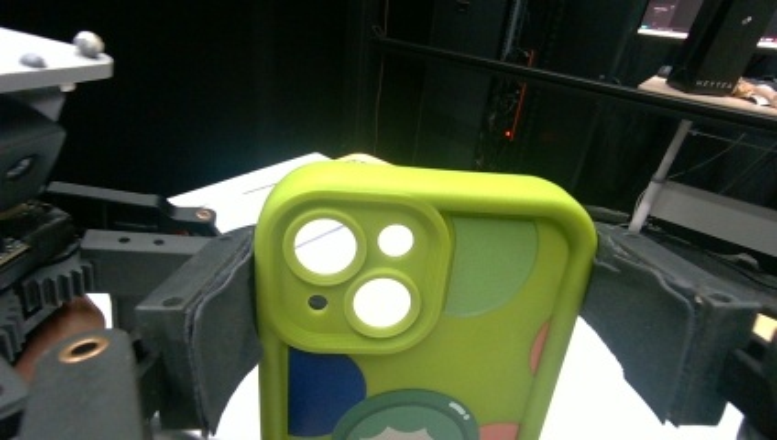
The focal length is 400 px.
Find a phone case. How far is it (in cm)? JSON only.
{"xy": [420, 312], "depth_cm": 8.6}
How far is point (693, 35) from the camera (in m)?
0.985
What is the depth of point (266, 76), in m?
1.044
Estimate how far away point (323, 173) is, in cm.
8.2
